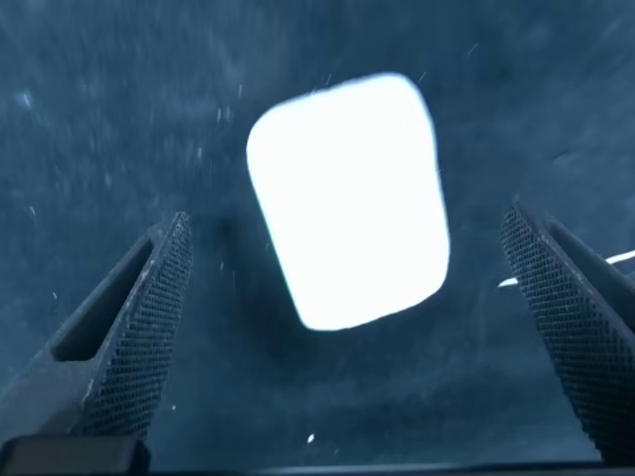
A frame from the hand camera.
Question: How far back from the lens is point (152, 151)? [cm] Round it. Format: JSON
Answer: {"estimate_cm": 15}

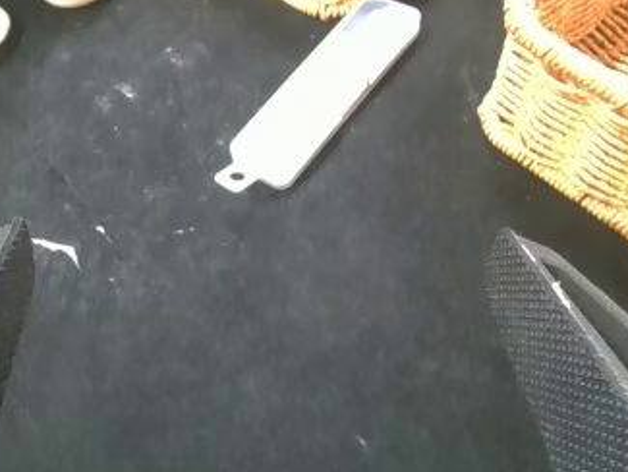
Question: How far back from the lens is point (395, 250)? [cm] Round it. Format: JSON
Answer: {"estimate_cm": 29}

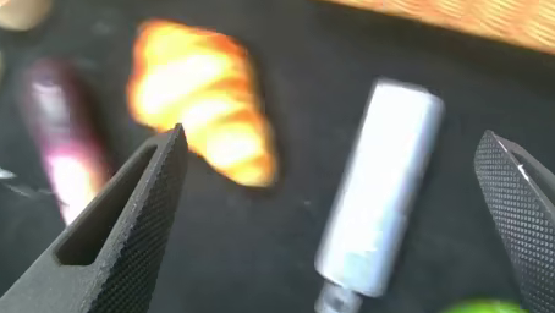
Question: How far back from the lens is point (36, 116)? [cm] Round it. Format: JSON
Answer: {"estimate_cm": 31}

